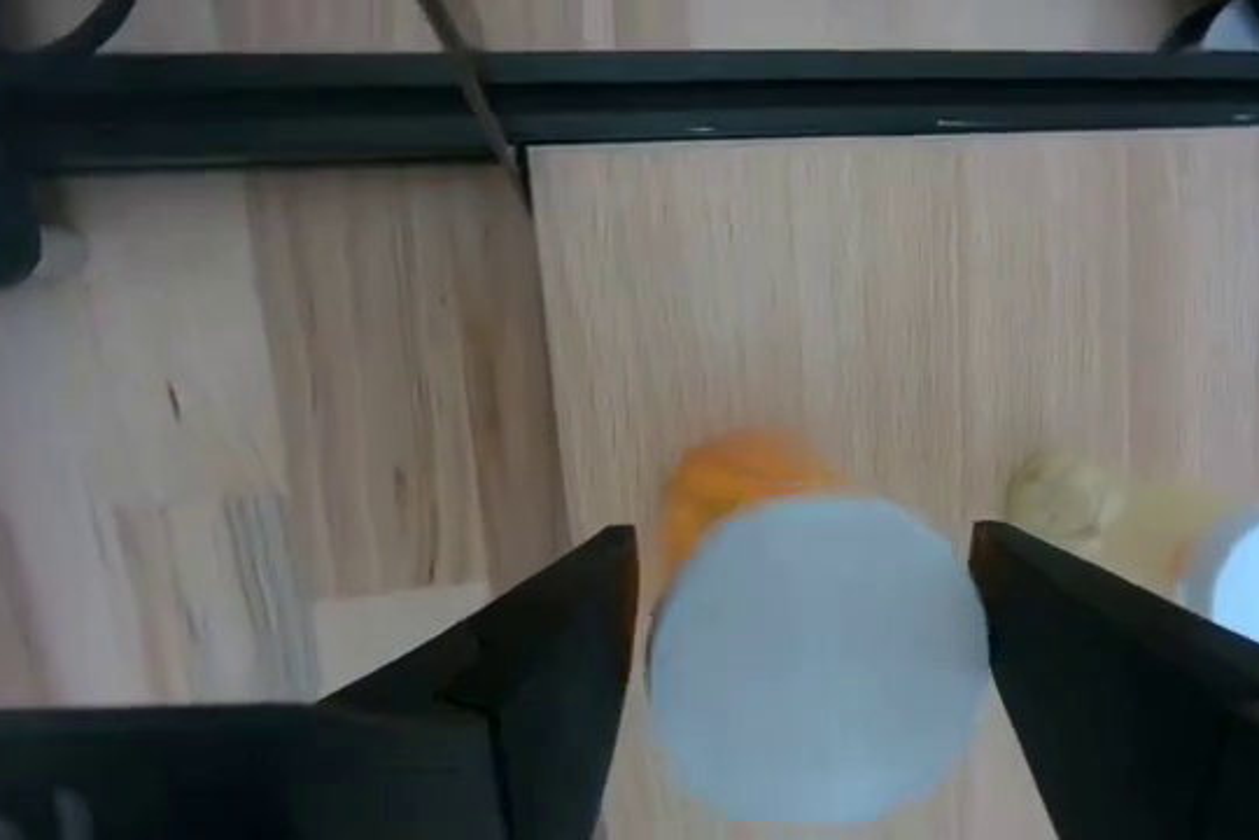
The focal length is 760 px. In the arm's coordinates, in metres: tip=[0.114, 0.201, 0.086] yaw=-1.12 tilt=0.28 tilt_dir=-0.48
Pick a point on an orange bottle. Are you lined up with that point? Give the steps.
Orange bottle: at (784, 612)
Where the gripper would land: (804, 559)
Error right in the picture: about -0.008 m
Error up in the picture: about -0.001 m
Picture right, in the arm's axes = (cos(yaw), sin(yaw)) = (cos(-1.12), sin(-1.12)) = (0.436, -0.900)
Picture up, in the arm's axes = (-sin(yaw), cos(yaw)) = (0.900, 0.436)
Move = error right * picture right + error up * picture up = -0.008 * (0.436, -0.900) + (-0.001) * (0.900, 0.436) = (-0.004, 0.007) m
Target = tip + move = (0.114, 0.201) + (-0.004, 0.007) = (0.110, 0.208) m
Length of the move = sqrt((-0.004)^2 + 0.007^2) = 0.008 m
Lined up (within 0.02 m)? 0.008 < 0.02, so yes
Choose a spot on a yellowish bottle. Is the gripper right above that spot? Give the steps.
Yellowish bottle: at (1194, 549)
Where the gripper would land: (804, 559)
Error right in the picture: about 0.064 m
Error up in the picture: about -0.003 m
Picture right, in the arm's axes = (cos(yaw), sin(yaw)) = (cos(-1.12), sin(-1.12)) = (0.436, -0.900)
Picture up, in the arm's axes = (-sin(yaw), cos(yaw)) = (0.900, 0.436)
Move = error right * picture right + error up * picture up = 0.064 * (0.436, -0.900) + (-0.003) * (0.900, 0.436) = (0.025, -0.059) m
Target = tip + move = (0.114, 0.201) + (0.025, -0.059) = (0.139, 0.142) m
Length of the move = sqrt(0.025^2 + (-0.059)^2) = 0.064 m
Lined up (within 0.02 m)? 0.064 >= 0.02, so no
